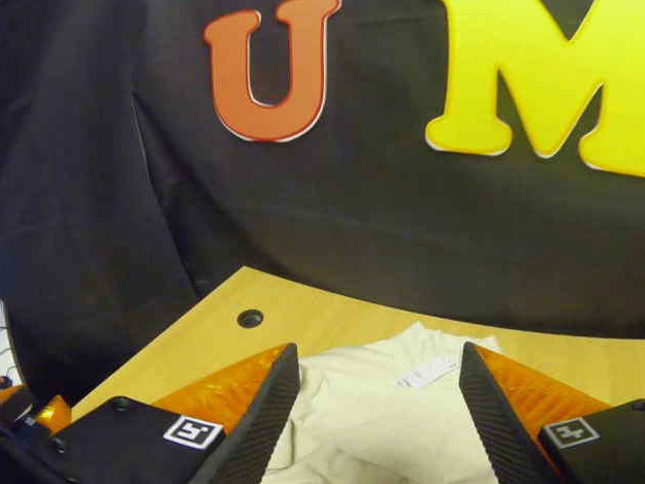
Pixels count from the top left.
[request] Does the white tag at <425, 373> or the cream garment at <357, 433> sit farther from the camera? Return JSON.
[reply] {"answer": "white tag"}
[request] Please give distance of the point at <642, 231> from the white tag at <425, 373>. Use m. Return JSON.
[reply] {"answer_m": 0.450}
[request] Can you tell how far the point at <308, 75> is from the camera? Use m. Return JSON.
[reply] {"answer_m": 0.509}
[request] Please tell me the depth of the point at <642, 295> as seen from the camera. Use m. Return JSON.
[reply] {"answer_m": 0.368}
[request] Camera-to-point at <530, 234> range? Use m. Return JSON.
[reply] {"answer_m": 0.443}
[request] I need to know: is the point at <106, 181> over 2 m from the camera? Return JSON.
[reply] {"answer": false}
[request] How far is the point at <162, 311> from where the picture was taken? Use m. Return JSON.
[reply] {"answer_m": 0.931}
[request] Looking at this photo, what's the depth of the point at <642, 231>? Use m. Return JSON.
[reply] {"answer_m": 0.325}
